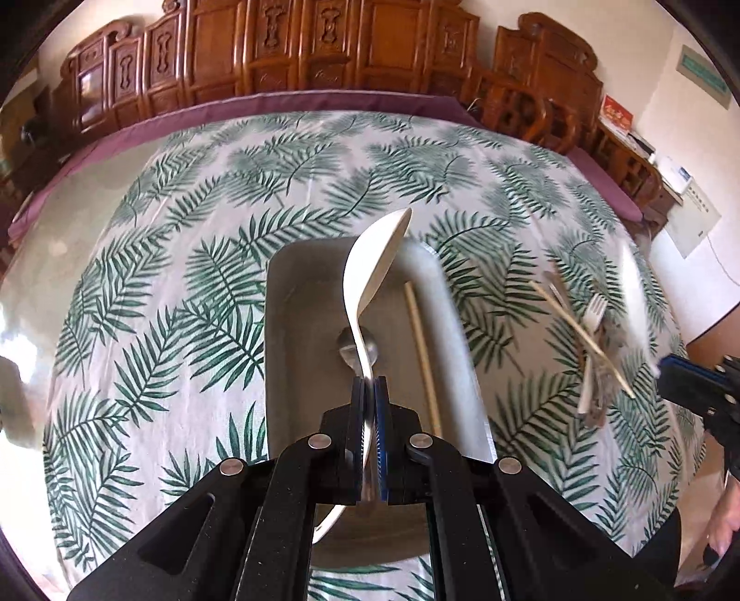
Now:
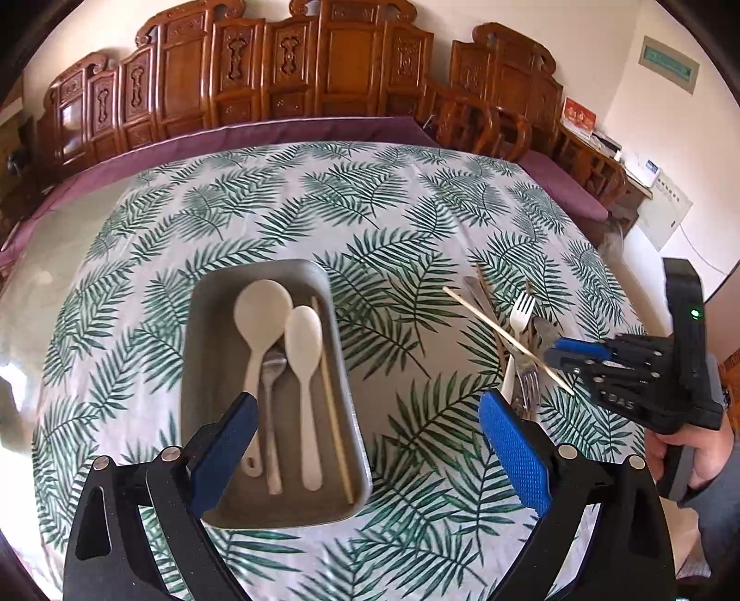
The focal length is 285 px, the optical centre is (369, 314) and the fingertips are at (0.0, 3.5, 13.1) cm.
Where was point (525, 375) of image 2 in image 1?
[602, 377]
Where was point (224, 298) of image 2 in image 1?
[304, 274]
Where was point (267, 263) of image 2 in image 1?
[346, 237]
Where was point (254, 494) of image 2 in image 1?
[354, 513]
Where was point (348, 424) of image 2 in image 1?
[458, 423]
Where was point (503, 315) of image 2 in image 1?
[579, 314]
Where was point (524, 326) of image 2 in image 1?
[596, 326]
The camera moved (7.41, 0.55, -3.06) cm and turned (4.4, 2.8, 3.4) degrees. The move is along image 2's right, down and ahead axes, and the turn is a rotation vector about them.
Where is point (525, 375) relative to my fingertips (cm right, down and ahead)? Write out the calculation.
Same point in image 1: (602, 377)
Lens distortion: too large to triangulate
Estimated depth ~ 26.1 cm
Right of the camera ~ 16.3 cm
Down from the camera ~ 6.3 cm
From the fingertips = (right, down, depth) - fingertips = (16.3, 6.3, 26.1) - (0.0, 3.5, 13.1) = (16.3, 2.8, 13.0) cm
Is that point where the fingertips would close? no
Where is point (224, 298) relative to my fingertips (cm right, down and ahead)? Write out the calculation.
Same point in image 1: (304, 274)
Lens distortion: too large to triangulate
Estimated depth ~ 24.4 cm
Right of the camera ~ -13.8 cm
Down from the camera ~ -1.5 cm
From the fingertips = (right, down, depth) - fingertips = (-13.8, -1.5, 24.4) - (0.0, 3.5, 13.1) = (-13.8, -5.0, 11.3) cm
Is that point where the fingertips would close? no
